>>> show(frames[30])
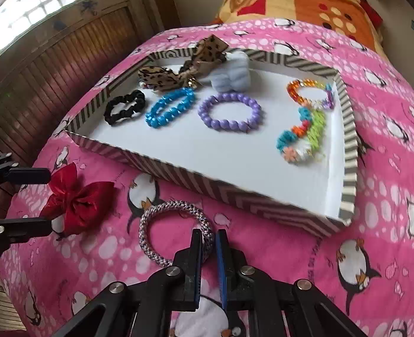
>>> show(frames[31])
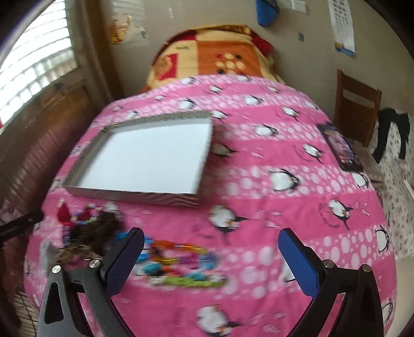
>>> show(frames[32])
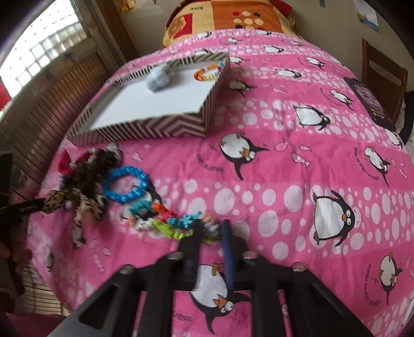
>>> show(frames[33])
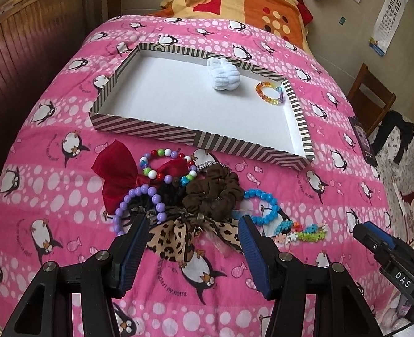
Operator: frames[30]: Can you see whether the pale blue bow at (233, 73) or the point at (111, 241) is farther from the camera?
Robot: the pale blue bow at (233, 73)
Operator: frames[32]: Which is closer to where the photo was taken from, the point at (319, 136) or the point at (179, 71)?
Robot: the point at (319, 136)
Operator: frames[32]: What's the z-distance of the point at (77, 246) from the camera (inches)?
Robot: 6 inches
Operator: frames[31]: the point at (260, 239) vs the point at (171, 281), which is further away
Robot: the point at (260, 239)
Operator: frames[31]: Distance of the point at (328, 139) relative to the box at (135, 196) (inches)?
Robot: 16 inches
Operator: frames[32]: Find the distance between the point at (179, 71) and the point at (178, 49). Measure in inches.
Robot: 8 inches
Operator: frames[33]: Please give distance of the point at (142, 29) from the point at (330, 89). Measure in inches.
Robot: 23 inches
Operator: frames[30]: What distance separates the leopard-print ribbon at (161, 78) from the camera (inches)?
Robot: 9 inches
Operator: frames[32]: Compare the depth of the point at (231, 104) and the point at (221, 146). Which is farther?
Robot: the point at (231, 104)
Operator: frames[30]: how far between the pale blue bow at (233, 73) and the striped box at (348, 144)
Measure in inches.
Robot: 6 inches
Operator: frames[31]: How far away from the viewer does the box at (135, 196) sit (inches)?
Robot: 9 inches
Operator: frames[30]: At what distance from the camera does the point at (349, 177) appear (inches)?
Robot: 4 inches
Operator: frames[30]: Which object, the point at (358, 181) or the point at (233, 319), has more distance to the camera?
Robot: the point at (358, 181)
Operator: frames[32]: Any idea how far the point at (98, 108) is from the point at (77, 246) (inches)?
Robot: 13 inches
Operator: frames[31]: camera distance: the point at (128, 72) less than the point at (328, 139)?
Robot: nope
